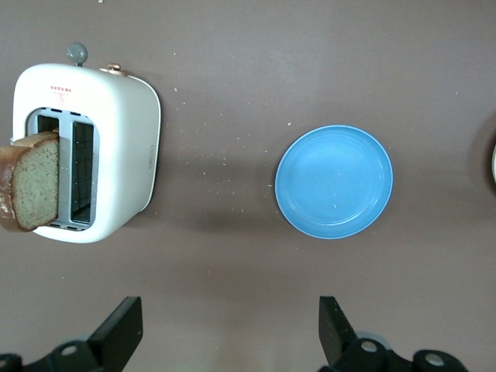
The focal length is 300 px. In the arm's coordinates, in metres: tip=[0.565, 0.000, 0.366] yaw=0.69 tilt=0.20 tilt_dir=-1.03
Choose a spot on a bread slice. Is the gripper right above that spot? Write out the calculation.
Bread slice: at (29, 160)
Going straight down, the gripper lands at: (250, 163)
Error right in the image ≈ -0.229 m
Error up in the image ≈ 0.051 m
Image right, in the arm's axes = (cos(yaw), sin(yaw)) = (cos(0.69), sin(0.69)) = (0.771, 0.637)
Image up, in the arm's axes = (-sin(yaw), cos(yaw)) = (-0.637, 0.771)
Move = error right × image right + error up × image up = -0.229 × (0.771, 0.637) + 0.051 × (-0.637, 0.771) = (-0.209, -0.107) m
Goal = tip + move = (0.565, 0.000) + (-0.209, -0.107) = (0.356, -0.107) m
Length of the move = √((-0.209)² + (-0.107)²) = 0.235 m
Lined up (within 0.02 m)? 0.235 ≥ 0.02, so no
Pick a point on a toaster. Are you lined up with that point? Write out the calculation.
Toaster: at (104, 110)
Going straight down, the gripper lands at: (250, 163)
Error right in the image ≈ -0.163 m
Error up in the image ≈ 0.099 m
Image right, in the arm's axes = (cos(yaw), sin(yaw)) = (cos(0.69), sin(0.69)) = (0.771, 0.637)
Image up, in the arm's axes = (-sin(yaw), cos(yaw)) = (-0.637, 0.771)
Move = error right × image right + error up × image up = -0.163 × (0.771, 0.637) + 0.099 × (-0.637, 0.771) = (-0.189, -0.028) m
Goal = tip + move = (0.565, 0.000) + (-0.189, -0.028) = (0.376, -0.028) m
Length of the move = √((-0.189)² + (-0.028)²) = 0.191 m
Lined up (within 0.02 m)? 0.191 ≥ 0.02, so no
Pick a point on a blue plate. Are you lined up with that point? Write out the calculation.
Blue plate: at (335, 173)
Going straight down, the gripper lands at: (250, 163)
Error right in the image ≈ 0.146 m
Error up in the image ≈ -0.019 m
Image right, in the arm's axes = (cos(yaw), sin(yaw)) = (cos(0.69), sin(0.69)) = (0.771, 0.637)
Image up, in the arm's axes = (-sin(yaw), cos(yaw)) = (-0.637, 0.771)
Move = error right × image right + error up × image up = 0.146 × (0.771, 0.637) + (-0.019) × (-0.637, 0.771) = (0.125, 0.078) m
Goal = tip + move = (0.565, 0.000) + (0.125, 0.078) = (0.690, 0.078) m
Length of the move = √(0.125² + 0.078²) = 0.147 m
Lined up (within 0.02 m)? 0.147 ≥ 0.02, so no
